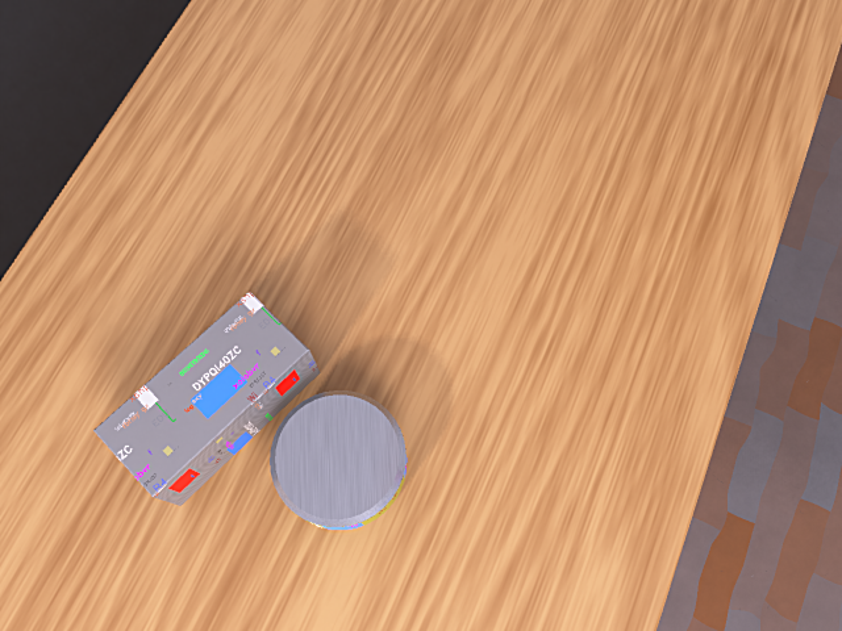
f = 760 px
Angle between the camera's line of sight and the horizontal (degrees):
70
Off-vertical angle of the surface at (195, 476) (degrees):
0
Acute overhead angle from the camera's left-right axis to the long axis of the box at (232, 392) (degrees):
46
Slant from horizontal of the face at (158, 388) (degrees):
0
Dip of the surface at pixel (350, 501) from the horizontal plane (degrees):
0
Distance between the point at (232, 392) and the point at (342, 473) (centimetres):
8.4
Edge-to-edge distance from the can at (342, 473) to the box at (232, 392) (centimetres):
1.3
